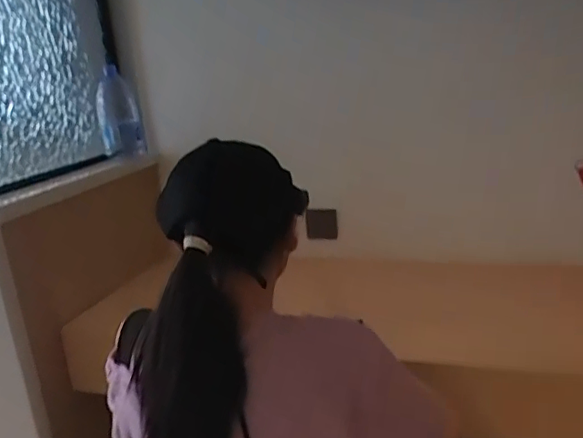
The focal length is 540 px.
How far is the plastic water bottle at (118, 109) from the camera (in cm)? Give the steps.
Opposite edges: (106, 64), (128, 153)
Real size ≈ 24.7 cm
Apparent size = √((128 - 106)² + (153 - 64)²) = 92 px
Distance from the camera = focal length · real size / apparent size = 540 · 24.7 / 92 = 145.0 cm
